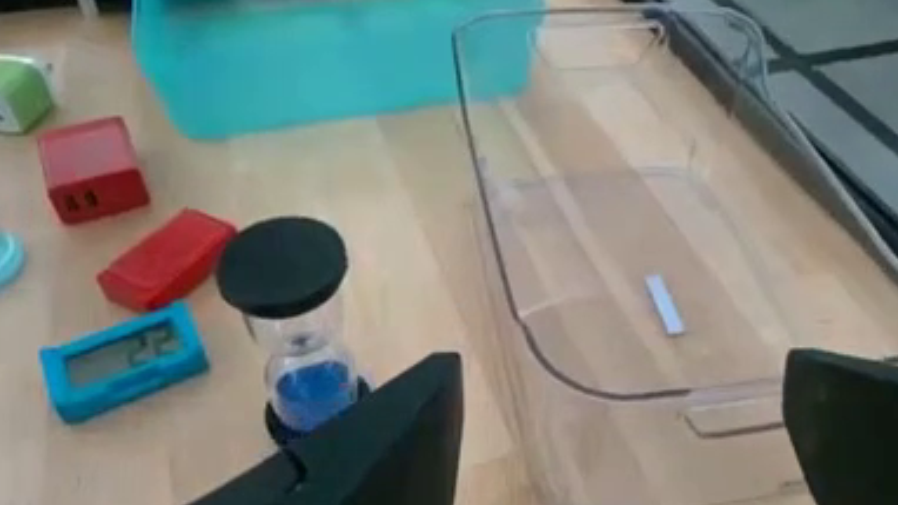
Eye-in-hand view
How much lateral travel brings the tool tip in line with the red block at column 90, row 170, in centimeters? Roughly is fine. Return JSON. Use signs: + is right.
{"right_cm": -27}

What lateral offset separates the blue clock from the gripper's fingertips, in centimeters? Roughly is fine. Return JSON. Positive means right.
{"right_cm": -20}

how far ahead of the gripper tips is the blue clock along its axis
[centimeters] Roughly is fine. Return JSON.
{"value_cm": 21}

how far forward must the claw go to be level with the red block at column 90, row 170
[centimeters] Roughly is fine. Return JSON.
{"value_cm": 31}

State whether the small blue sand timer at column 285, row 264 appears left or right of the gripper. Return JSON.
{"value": "left"}

